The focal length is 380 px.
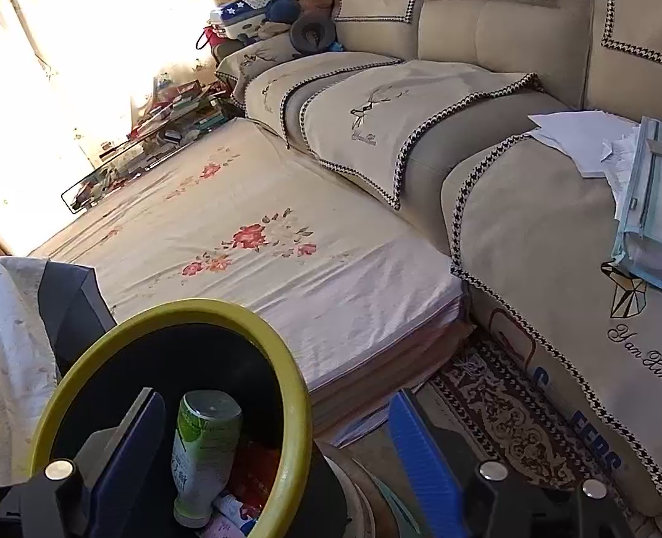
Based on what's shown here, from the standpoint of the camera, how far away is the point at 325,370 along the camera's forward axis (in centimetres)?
76.2

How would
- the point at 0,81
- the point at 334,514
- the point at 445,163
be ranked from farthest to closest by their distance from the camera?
the point at 0,81 → the point at 445,163 → the point at 334,514

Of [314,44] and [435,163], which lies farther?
[314,44]

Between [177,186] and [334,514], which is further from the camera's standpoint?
[177,186]

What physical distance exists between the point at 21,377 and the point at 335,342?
2.037 feet

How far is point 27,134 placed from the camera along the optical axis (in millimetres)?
1925

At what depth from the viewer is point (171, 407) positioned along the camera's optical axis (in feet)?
1.019

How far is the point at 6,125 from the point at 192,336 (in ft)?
9.280

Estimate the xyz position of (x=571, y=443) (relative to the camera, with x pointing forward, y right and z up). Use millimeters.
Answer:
(656, 553, -363)

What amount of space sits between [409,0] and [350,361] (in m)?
1.373

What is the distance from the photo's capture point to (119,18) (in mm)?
1868

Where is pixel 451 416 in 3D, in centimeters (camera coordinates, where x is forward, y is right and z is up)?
(80.7, 28.8, -33.3)

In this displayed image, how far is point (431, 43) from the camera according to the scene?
121.0 cm

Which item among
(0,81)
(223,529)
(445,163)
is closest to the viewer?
(223,529)

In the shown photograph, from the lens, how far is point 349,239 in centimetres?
103.9

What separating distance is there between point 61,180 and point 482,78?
8.892 feet

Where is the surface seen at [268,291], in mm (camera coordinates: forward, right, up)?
(985, -162, -59)

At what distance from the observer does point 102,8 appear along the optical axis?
69.36 inches

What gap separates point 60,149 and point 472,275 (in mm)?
2745

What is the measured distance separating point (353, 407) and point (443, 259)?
40.0 cm

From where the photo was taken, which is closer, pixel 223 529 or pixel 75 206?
pixel 223 529

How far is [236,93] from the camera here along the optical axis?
184.7 centimetres

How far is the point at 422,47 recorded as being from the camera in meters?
1.271
